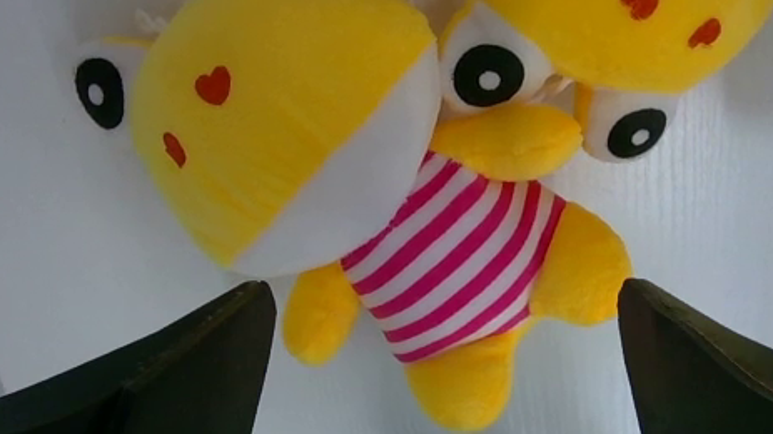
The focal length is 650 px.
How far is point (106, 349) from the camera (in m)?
0.294
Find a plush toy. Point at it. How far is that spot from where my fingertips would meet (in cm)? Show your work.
Where the fingertips would meet: pixel (443, 298), depth ~ 14.9 cm
Plush toy: pixel (276, 109), depth ~ 18.5 cm
Ahead = object depth - fingertip depth = 18.5 - 14.9 = 3.6 cm
Right of the fingertips ~ -4.7 cm
Down from the fingertips ~ -4.9 cm
Total distance = sqrt(ahead**2 + right**2 + down**2) = sqrt(3.6**2 + (-4.7)**2 + (-4.9)**2) = 7.7 cm
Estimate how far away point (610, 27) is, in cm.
19.5
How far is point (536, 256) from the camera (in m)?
0.229
